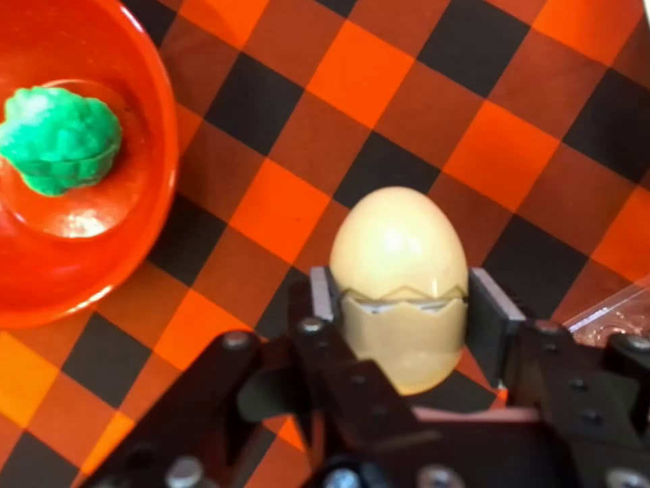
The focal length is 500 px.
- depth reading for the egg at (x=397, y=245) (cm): 14.9
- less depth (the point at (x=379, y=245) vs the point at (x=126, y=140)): point at (x=379, y=245)
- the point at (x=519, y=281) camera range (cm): 25.7
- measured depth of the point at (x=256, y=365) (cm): 11.4
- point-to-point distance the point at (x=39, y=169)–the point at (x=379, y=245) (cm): 17.2
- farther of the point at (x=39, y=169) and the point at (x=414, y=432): point at (x=39, y=169)
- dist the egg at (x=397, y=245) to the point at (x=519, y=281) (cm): 13.4
